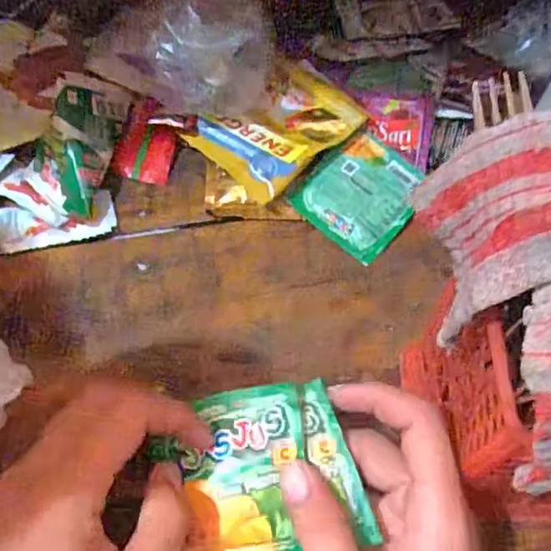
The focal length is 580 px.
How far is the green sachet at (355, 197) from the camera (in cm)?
39.7
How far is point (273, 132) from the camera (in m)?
0.398
